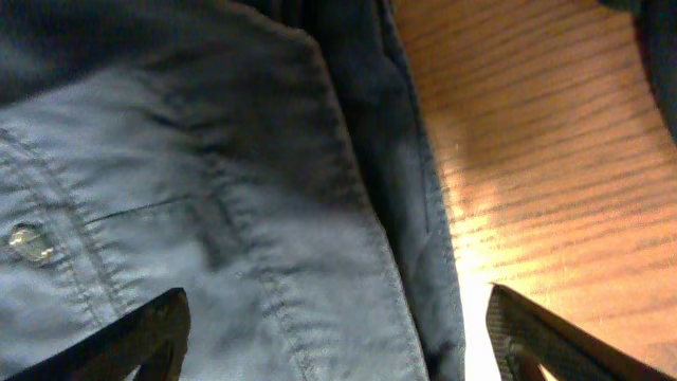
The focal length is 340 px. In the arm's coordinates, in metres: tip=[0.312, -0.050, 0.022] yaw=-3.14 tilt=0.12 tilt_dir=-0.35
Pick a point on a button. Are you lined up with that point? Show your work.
Button: at (29, 242)
Where the gripper would land: (343, 264)
Offset right in the picture ≈ -0.110 m
Offset up in the picture ≈ 0.005 m
Picture right, in the arm's axes = (cos(yaw), sin(yaw)) = (cos(-3.14), sin(-3.14)) = (-1.000, -0.002)
Picture up, in the arm's axes = (-sin(yaw), cos(yaw)) = (0.002, -1.000)
Move = offset right × picture right + offset up × picture up = -0.110 × (-1.000, -0.002) + 0.005 × (0.002, -1.000) = (0.110, -0.005) m
Target = tip + move = (0.312, -0.050) + (0.110, -0.005) = (0.422, -0.055) m
Length of the move = √(0.110² + (-0.005)²) = 0.110 m
Lined up (within 0.02 m)? 0.110 ≥ 0.02, so no
